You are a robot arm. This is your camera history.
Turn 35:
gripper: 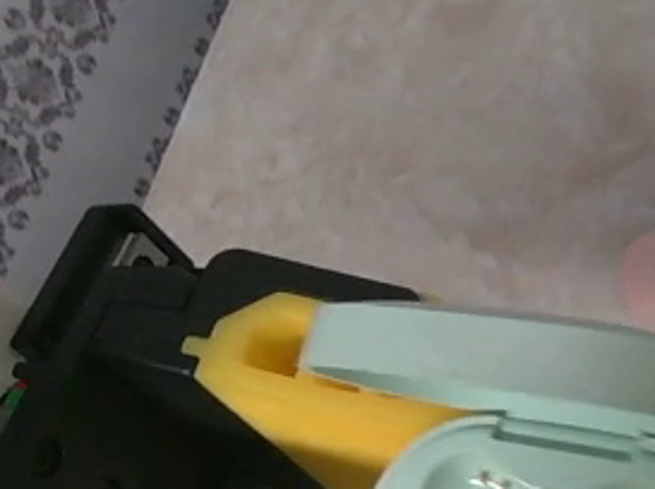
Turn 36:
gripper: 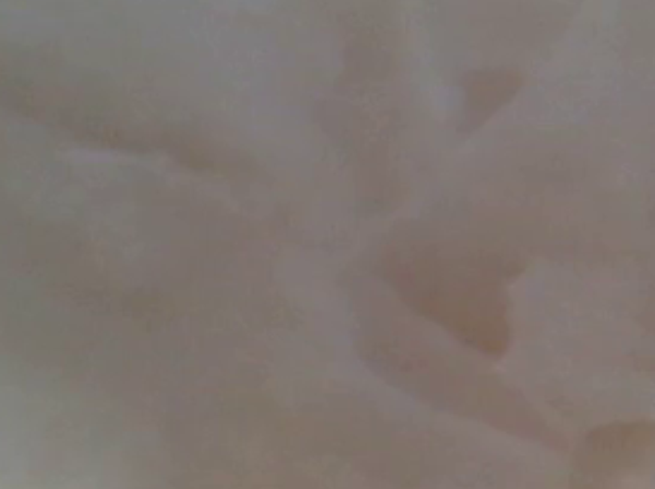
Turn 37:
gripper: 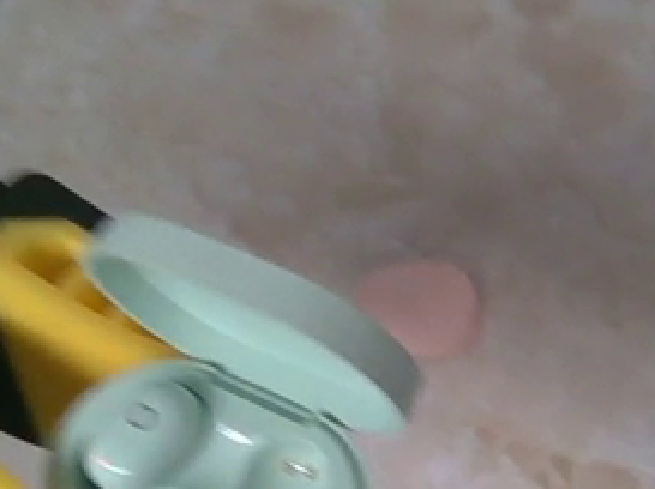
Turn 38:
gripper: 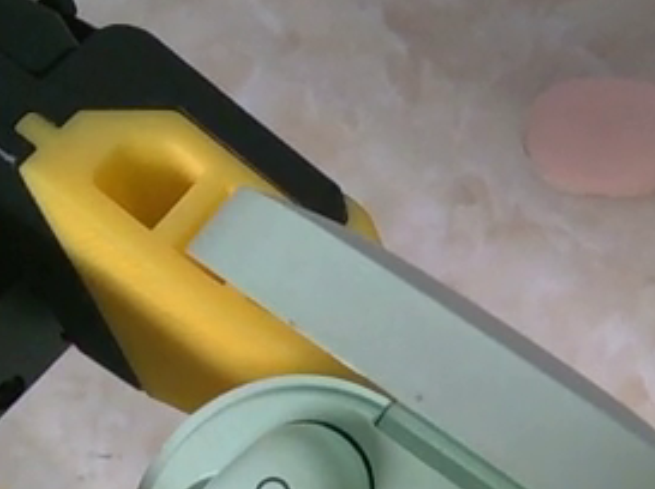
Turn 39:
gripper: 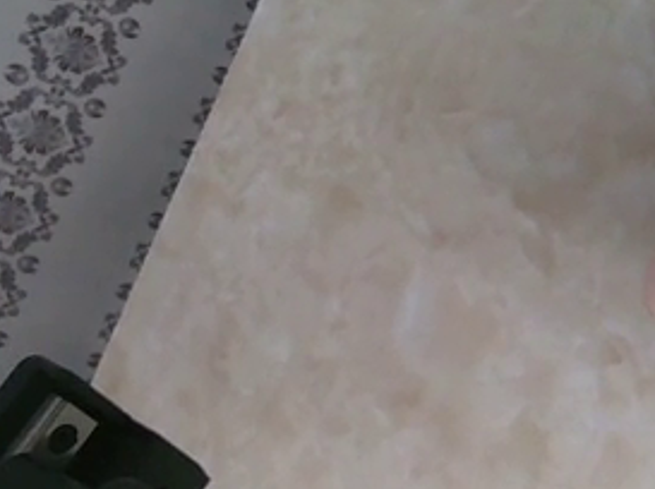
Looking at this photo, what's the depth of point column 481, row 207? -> about 46.8 cm
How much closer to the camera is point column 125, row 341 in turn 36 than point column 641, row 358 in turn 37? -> 30.9 cm
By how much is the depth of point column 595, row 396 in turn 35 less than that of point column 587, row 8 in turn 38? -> 29.7 cm
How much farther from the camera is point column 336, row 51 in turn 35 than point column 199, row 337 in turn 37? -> 44.0 cm
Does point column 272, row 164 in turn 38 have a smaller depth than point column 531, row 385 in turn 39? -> yes
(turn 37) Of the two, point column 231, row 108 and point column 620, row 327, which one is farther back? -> point column 231, row 108
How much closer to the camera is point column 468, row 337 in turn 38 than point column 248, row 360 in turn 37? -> 9.2 cm
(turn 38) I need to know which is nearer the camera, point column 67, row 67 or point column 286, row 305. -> point column 286, row 305
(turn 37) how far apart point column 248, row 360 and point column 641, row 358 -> about 27.7 cm
